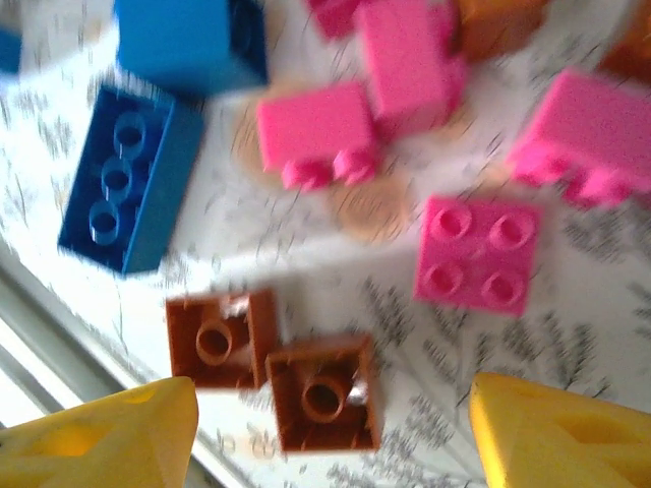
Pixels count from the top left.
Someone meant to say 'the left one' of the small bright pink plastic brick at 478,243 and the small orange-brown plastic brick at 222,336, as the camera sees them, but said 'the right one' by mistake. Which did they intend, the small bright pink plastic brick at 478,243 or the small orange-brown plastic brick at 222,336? The small orange-brown plastic brick
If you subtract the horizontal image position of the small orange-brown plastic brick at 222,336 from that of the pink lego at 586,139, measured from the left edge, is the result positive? Yes
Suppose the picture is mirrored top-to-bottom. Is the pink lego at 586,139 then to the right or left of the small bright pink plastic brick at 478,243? Right
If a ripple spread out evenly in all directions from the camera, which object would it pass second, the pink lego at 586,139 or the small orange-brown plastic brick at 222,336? The small orange-brown plastic brick
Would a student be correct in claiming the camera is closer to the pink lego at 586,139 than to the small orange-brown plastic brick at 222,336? Yes
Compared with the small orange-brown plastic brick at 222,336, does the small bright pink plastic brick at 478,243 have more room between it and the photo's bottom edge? Yes
